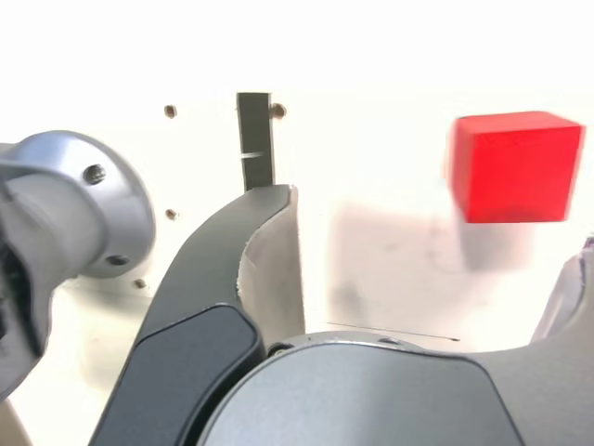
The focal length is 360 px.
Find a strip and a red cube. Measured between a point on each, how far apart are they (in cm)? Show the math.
Strip: pixel (252, 139), depth ≈ 20.7 cm
Red cube: pixel (513, 165), depth ≈ 14.7 cm
Gap in the image plane ≈ 11.6 cm
Depth gap = 20.7 - 14.7 = 6.0 cm
Straight-line distance = √(gap in the image plane² + depth gap²) = √(11.6² + 6.0²) = 13.1 cm
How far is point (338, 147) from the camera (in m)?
0.200
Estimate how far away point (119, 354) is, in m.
0.314
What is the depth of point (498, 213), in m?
0.156
